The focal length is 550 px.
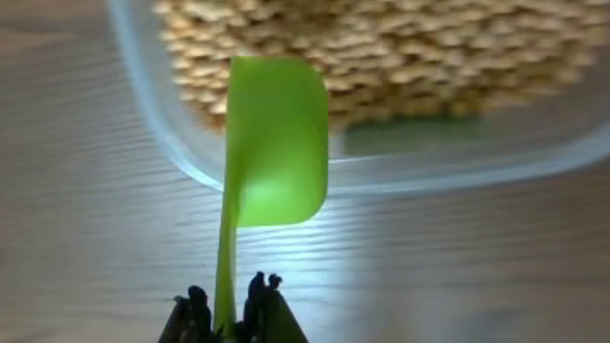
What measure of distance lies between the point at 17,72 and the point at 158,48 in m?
0.118

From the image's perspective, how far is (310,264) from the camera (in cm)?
29.9

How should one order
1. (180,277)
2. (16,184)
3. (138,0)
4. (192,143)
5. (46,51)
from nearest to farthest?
(138,0), (192,143), (46,51), (16,184), (180,277)

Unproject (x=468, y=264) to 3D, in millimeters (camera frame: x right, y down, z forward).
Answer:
(79, 46, 294)

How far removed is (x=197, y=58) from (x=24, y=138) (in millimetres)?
139

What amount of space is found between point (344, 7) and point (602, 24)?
0.079m

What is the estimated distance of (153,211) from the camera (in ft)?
0.936

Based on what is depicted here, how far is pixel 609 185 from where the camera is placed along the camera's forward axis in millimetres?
269

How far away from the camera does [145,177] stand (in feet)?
0.902

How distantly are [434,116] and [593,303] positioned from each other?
163mm

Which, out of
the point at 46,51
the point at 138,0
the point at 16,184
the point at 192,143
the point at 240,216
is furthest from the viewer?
the point at 16,184

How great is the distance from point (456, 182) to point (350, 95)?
4.5cm

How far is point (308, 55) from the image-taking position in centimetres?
18.8

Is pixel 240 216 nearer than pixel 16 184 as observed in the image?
Yes

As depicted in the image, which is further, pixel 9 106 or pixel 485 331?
pixel 485 331

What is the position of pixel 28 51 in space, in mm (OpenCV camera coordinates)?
(-131, -57, 242)

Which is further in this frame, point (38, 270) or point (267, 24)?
point (38, 270)

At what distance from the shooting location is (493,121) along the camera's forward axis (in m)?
0.196

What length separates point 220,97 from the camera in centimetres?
18.9

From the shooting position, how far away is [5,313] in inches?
12.94

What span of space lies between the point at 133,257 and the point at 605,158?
0.235 metres

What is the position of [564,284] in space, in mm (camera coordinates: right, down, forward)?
(125, 55, 298)

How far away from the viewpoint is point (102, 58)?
243mm
